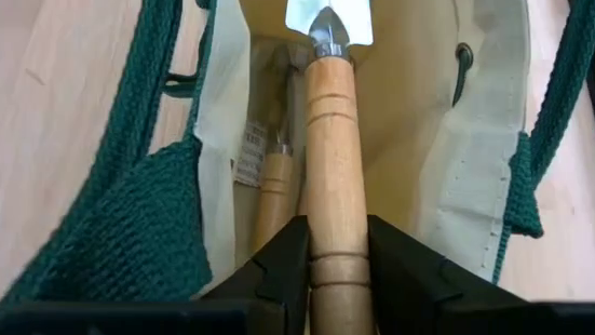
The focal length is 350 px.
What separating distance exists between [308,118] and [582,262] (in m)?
0.264

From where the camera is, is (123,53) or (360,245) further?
(123,53)

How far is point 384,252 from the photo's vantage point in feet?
0.268

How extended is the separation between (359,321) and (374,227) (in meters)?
0.025

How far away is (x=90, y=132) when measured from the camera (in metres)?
0.198

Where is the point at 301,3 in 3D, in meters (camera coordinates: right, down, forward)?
(0.002, -0.058, 0.124)

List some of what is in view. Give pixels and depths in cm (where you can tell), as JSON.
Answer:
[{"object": "cream bag", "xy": [427, 168]}, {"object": "trowel", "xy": [333, 135], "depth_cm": 10.1}]

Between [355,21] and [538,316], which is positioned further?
[355,21]

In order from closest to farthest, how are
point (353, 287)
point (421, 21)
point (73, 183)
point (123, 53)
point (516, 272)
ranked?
point (353, 287) < point (421, 21) < point (73, 183) < point (123, 53) < point (516, 272)

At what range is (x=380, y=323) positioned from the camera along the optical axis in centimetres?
8.8

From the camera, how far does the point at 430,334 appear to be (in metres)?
0.061

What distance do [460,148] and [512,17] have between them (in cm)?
4.5

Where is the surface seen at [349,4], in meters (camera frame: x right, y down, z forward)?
(0.019, -0.058, 0.125)

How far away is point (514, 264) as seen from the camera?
0.238 m

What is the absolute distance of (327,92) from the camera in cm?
10.7

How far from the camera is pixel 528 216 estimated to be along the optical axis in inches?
3.38

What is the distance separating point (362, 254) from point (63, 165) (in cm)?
17.7

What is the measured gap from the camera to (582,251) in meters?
0.255
